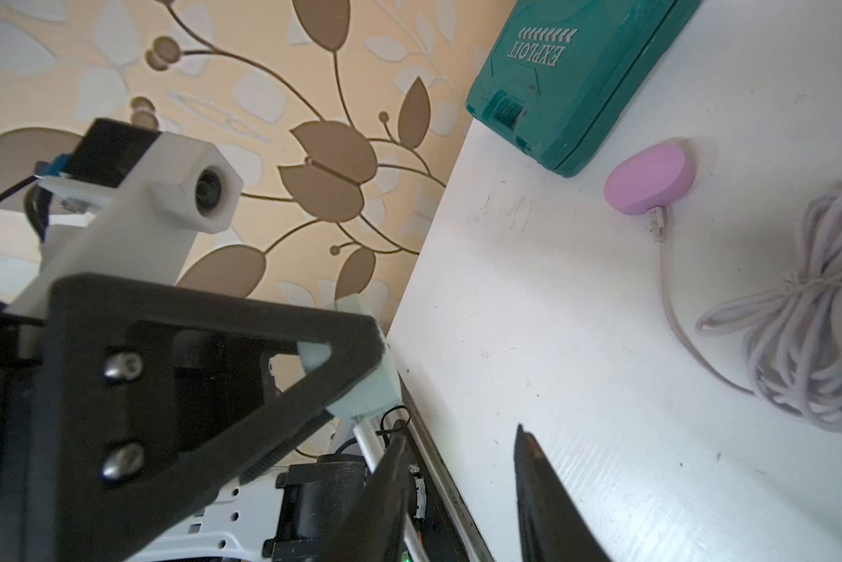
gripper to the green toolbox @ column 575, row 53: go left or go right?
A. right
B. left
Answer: A.
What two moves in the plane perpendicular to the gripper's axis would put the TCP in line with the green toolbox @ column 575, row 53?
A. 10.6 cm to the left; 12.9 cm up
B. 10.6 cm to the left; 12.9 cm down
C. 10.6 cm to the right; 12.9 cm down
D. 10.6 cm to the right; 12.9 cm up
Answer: D.
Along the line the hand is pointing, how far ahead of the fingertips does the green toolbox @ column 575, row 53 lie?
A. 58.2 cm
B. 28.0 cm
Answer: B.
